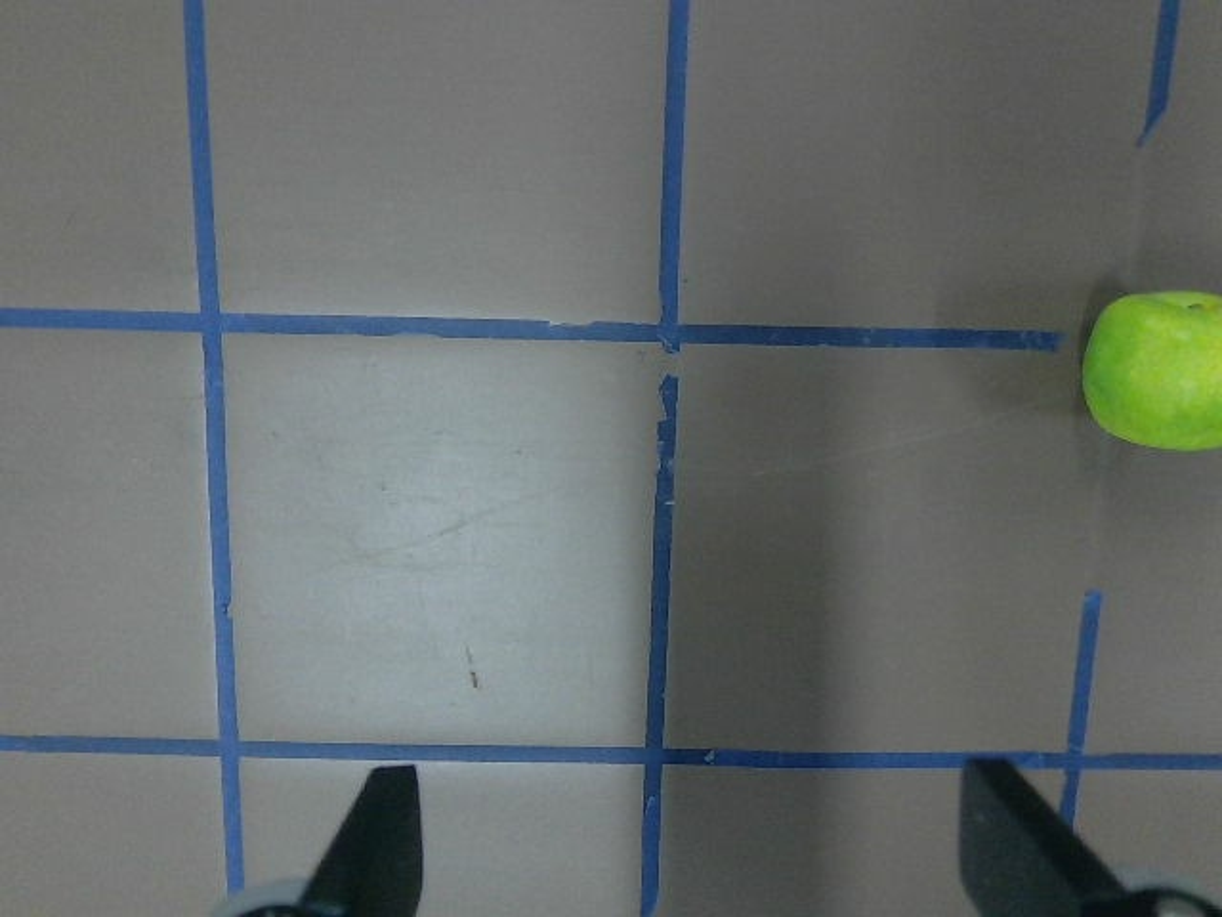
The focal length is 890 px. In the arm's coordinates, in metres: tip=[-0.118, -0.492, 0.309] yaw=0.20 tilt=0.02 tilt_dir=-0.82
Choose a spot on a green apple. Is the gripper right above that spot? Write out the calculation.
Green apple: pixel (1152, 367)
Going straight down, the gripper lands at: (636, 489)
Offset right in the picture ≈ 0.235 m
Offset up in the picture ≈ 0.063 m
Picture right, in the arm's axes = (cos(yaw), sin(yaw)) = (cos(0.20), sin(0.20)) = (0.980, 0.199)
Picture up, in the arm's axes = (-sin(yaw), cos(yaw)) = (-0.199, 0.980)
Move = offset right · picture right + offset up · picture up = 0.235 · (0.980, 0.199) + 0.063 · (-0.199, 0.980) = (0.218, 0.109) m
New position = tip + move = (-0.118, -0.492) + (0.218, 0.109) = (0.100, -0.383) m
Distance to move = √(0.218² + 0.109²) = 0.244 m
Lined up (within 0.02 m)? 0.244 ≥ 0.02, so no
